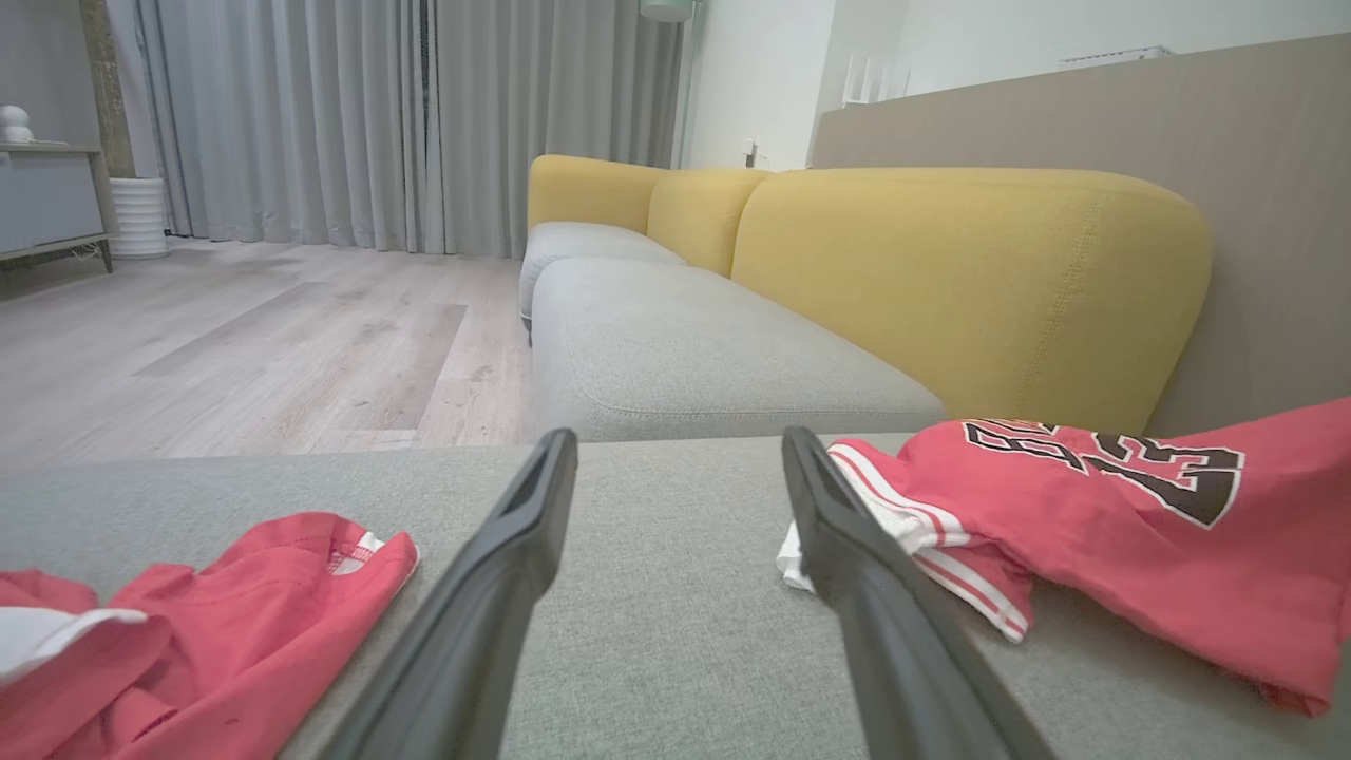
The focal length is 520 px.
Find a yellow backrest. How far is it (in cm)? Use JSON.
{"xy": [1015, 278], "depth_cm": 70.3}
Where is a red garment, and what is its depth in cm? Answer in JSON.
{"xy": [143, 698], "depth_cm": 16.0}
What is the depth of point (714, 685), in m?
0.210
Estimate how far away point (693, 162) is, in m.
2.967
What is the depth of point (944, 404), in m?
0.775
